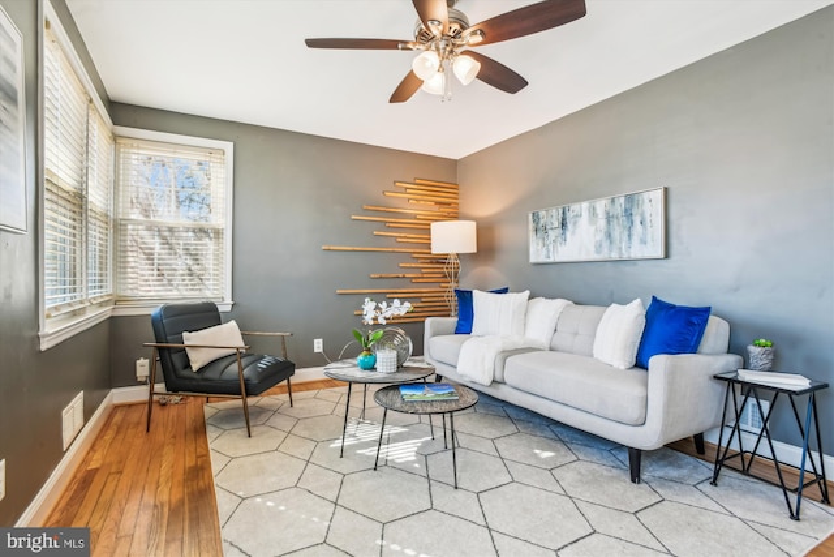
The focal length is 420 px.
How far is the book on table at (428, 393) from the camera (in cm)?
229.3
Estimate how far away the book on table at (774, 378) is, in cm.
202.3
